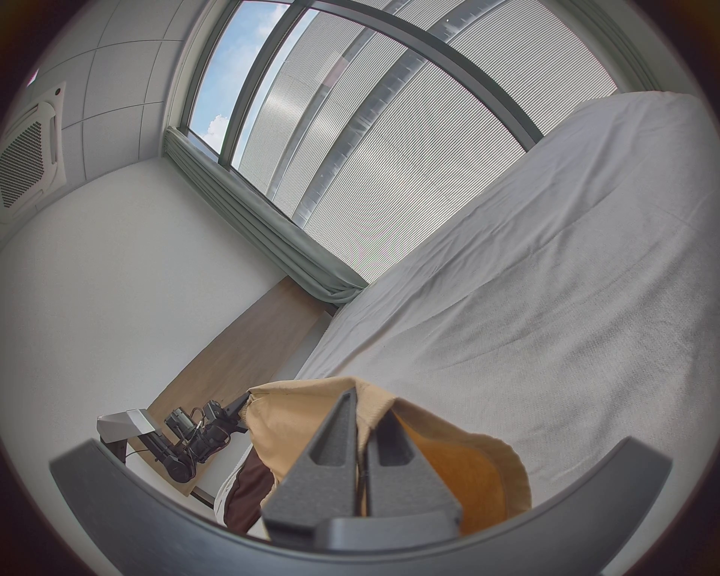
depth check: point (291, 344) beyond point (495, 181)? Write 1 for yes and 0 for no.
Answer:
1
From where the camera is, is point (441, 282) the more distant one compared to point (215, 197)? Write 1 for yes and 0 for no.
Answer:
0
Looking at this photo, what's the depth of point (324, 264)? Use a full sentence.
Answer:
Seen from the camera, point (324, 264) lies at a depth of 51.7 inches.
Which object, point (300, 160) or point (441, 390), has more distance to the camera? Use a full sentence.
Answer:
Of point (300, 160) and point (441, 390), the camera is farther from point (300, 160).
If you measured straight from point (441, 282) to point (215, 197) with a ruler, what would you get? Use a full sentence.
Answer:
In the real scene, point (441, 282) and point (215, 197) are separated by 68.3 inches, point to point.
